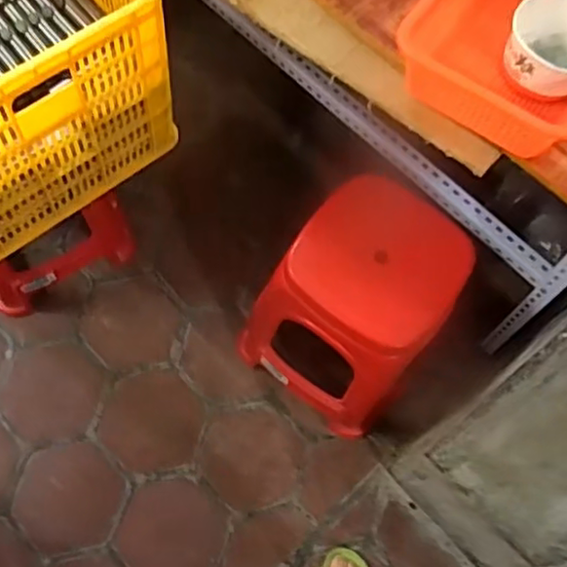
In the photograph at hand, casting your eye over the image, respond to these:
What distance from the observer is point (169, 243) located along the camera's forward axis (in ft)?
4.900

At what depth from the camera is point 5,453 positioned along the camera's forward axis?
1264 millimetres

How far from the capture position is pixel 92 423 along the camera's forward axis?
4.282 ft

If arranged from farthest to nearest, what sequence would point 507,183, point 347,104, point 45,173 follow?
point 507,183 > point 347,104 > point 45,173

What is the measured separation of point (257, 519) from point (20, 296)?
0.674m

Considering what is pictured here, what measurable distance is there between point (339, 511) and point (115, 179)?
2.562 feet

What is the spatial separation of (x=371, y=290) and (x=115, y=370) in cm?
61.9

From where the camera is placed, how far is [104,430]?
1301 mm

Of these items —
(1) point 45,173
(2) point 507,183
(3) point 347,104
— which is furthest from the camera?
(2) point 507,183

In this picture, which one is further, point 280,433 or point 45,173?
point 280,433

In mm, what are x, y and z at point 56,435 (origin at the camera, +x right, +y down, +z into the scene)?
(-481, 326, 1291)

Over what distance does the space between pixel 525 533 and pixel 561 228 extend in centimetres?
61.8

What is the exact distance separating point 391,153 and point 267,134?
1.609 feet

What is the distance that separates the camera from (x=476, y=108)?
830 millimetres

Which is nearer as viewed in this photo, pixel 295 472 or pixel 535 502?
pixel 535 502

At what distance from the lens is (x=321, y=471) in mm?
1307

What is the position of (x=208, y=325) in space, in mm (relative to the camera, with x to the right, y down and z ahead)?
(-173, 102, 1429)

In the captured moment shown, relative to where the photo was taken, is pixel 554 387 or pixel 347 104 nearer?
pixel 554 387

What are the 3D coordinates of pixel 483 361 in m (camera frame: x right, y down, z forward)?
(0.429, 0.177, 1.390)

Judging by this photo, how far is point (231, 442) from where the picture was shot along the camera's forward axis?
51.92 inches

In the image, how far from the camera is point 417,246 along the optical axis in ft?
3.427

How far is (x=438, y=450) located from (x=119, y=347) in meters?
0.708

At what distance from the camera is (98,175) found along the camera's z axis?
1004 millimetres
